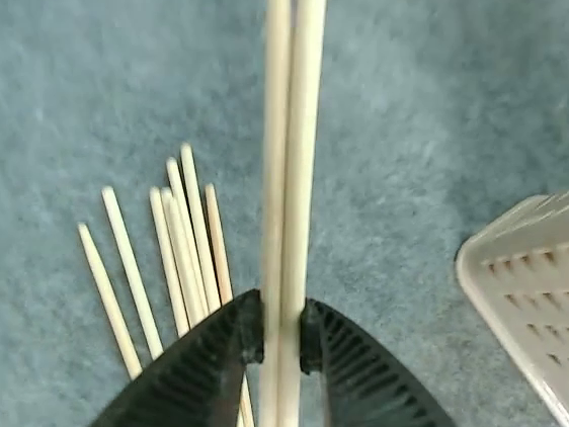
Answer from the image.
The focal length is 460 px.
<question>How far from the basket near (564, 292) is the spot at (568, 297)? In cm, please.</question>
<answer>0.2 cm</answer>
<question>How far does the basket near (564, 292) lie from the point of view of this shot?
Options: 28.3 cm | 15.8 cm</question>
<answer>15.8 cm</answer>
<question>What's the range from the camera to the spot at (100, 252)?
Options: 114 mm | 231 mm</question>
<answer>231 mm</answer>
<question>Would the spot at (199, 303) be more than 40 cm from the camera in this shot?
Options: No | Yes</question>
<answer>No</answer>
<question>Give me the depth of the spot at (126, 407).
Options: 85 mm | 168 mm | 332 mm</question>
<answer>85 mm</answer>
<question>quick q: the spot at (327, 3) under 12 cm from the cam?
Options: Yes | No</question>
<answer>No</answer>
